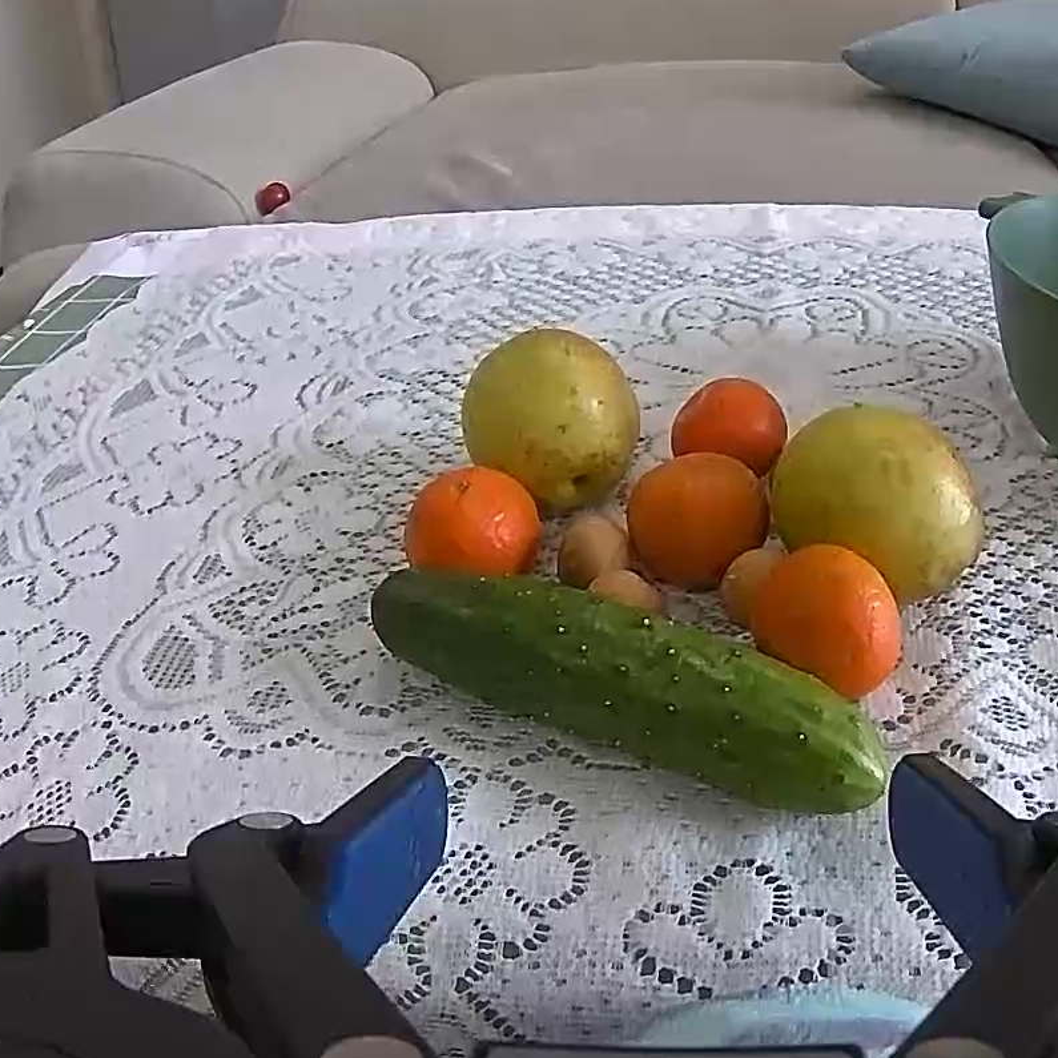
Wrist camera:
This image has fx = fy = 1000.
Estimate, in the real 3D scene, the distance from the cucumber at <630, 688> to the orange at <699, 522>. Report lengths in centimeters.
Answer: 7.8 centimeters.
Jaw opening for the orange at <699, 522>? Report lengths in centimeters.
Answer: 4.5 centimeters.
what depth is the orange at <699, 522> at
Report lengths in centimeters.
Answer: 31.5 centimeters.
